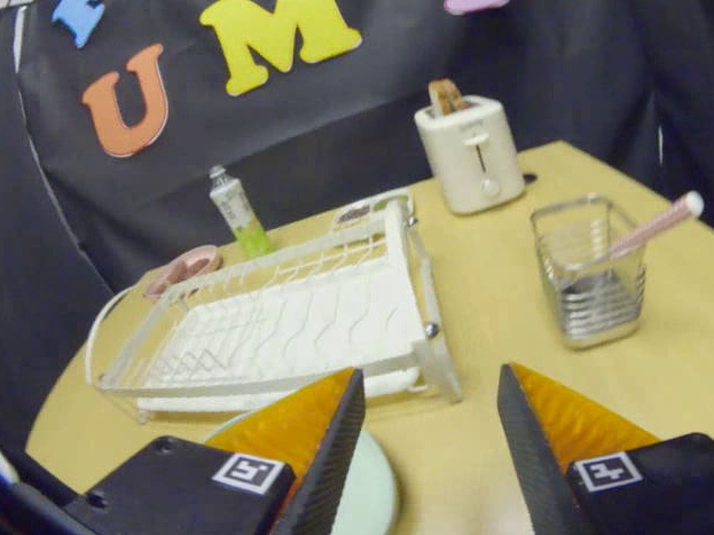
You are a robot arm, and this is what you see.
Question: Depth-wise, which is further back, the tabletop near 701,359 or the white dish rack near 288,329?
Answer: The white dish rack.

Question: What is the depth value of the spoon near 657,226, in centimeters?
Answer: 16.4 cm.

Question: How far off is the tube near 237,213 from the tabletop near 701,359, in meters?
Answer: 0.696 m.

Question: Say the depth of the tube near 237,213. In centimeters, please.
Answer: 65.0 cm.

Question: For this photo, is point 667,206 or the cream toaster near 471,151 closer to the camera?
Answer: Point 667,206.

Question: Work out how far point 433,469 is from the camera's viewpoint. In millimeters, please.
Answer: 215 mm.

